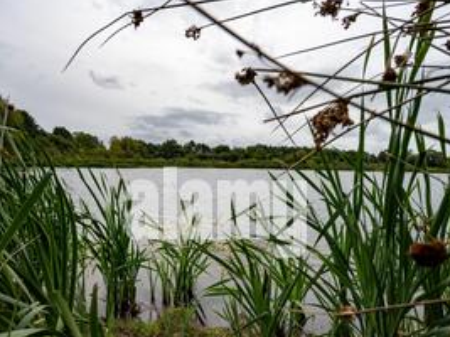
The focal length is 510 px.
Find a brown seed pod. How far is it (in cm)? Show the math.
Location: (331, 122)
Edge pixels: (314, 140), (348, 103)
Size in the image = sqrt((348 - 314)^2 + (140 - 103)^2) = 50 px
Real size: about 3.0 cm
Distance = focal length * real size / size in the image = 510 * 3.0 / 50 = 30.6 cm
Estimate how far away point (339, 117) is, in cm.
29.7
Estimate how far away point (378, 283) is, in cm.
43.4
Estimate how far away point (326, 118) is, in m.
0.303
